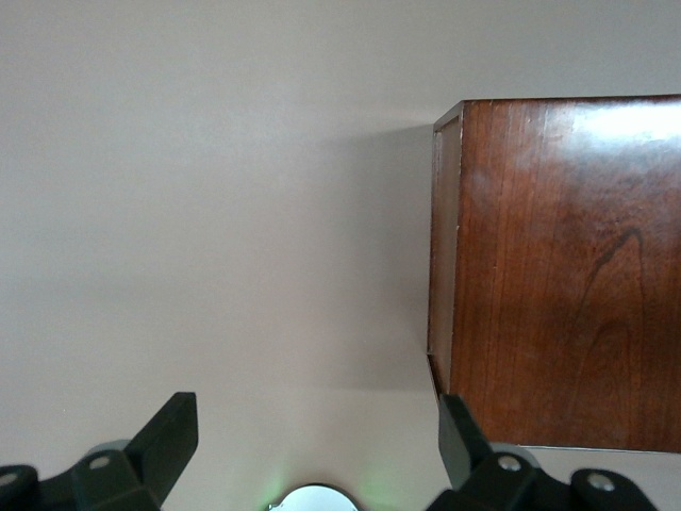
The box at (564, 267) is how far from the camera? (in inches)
15.1 inches

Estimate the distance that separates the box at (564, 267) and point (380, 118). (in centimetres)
31.6 centimetres

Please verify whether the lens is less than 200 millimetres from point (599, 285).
no

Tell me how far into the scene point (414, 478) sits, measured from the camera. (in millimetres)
692 millimetres

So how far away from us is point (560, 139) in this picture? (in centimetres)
36.0 centimetres

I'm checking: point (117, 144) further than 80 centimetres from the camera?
no

